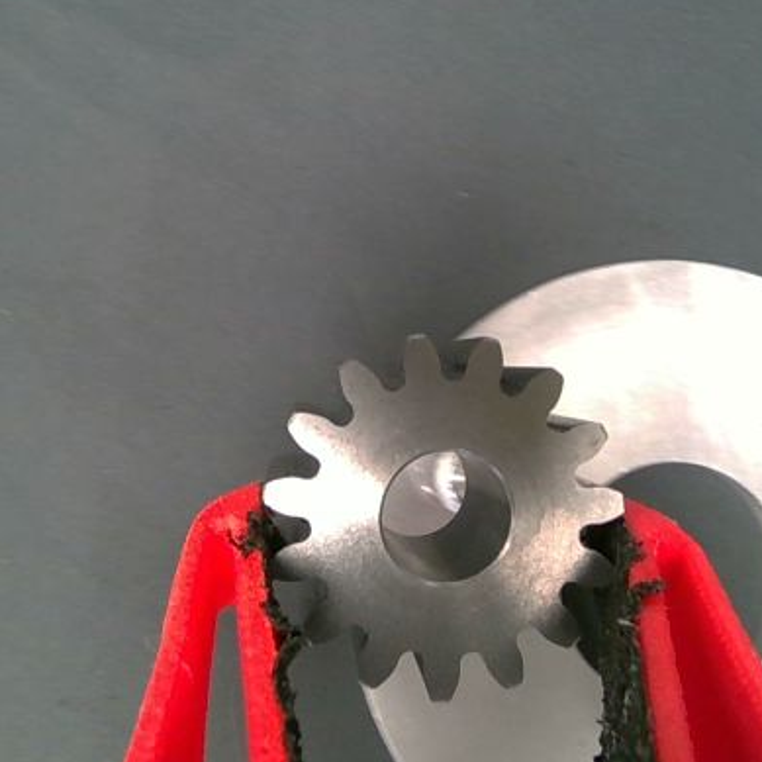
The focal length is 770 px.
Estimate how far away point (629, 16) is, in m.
0.17
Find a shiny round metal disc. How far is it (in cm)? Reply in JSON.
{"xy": [710, 367], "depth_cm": 15.6}
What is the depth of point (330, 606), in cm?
8.4
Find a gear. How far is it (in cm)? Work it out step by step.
Position in the image: (402, 588)
Edges: (409, 340), (474, 650)
Size in the image = √((474 - 409)² + (650 - 340)²) = 317 px
Physical size ≈ 3.5 cm
Distance = focal length · physical size / size in the image = 770 · 3.5 / 317 = 8.5 cm
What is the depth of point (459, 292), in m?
0.17
